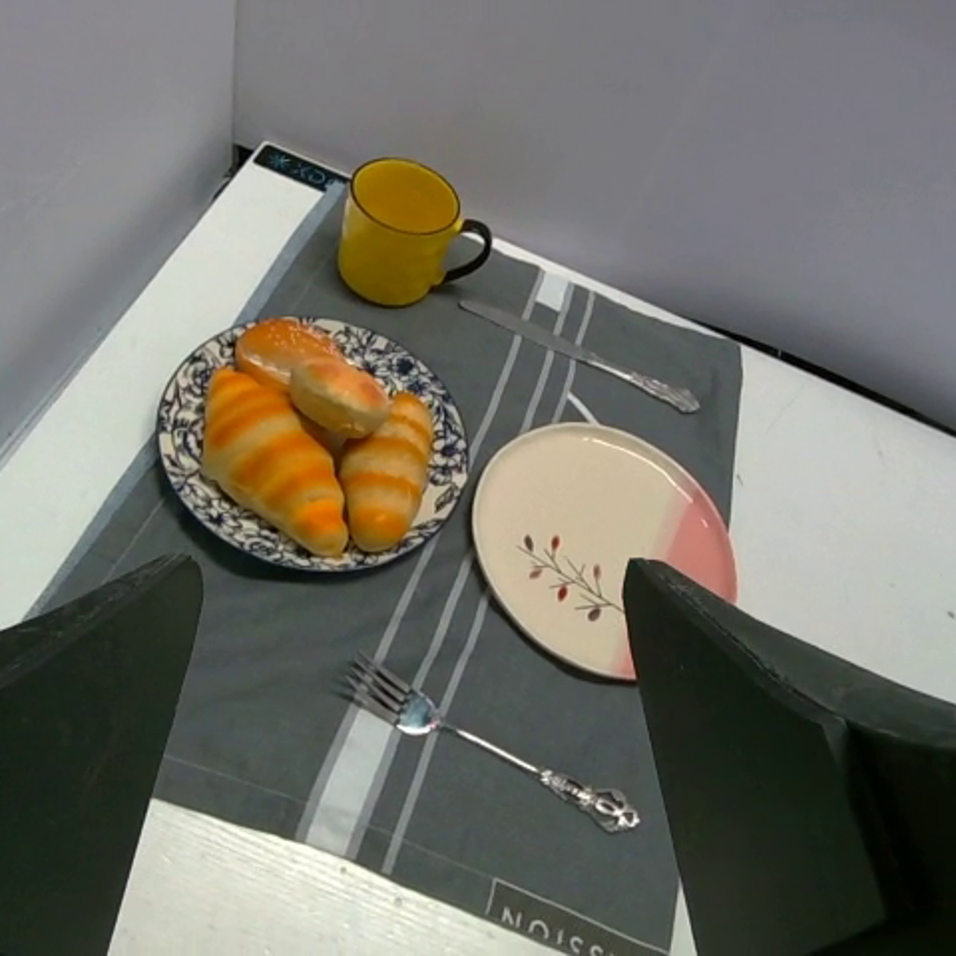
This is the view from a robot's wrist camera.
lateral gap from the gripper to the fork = 3.1 centimeters to the right
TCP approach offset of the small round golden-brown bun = 27.2 centimeters
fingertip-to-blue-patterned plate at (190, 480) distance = 38.7 centimeters
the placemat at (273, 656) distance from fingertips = 34.6 centimeters
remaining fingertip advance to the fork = 10.0 centimeters
